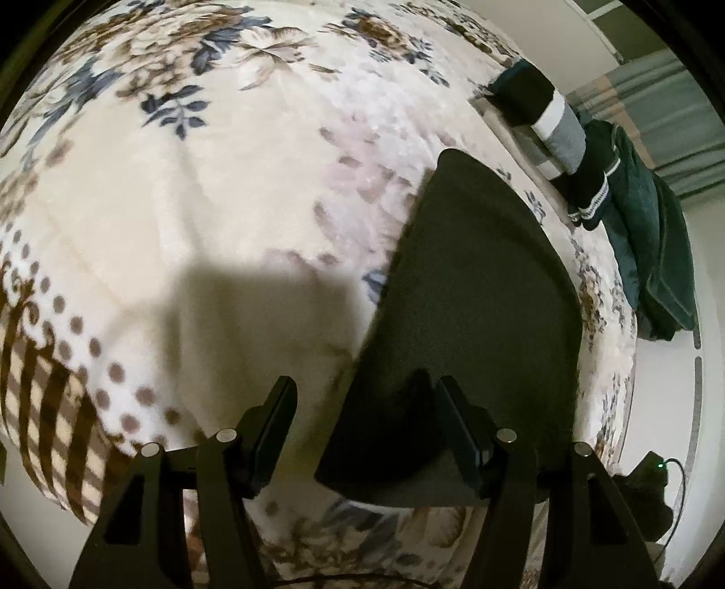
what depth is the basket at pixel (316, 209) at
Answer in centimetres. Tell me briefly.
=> I can't see the basket here.
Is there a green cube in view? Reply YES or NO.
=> NO
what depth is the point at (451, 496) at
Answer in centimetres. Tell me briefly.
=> About 14.3 cm.
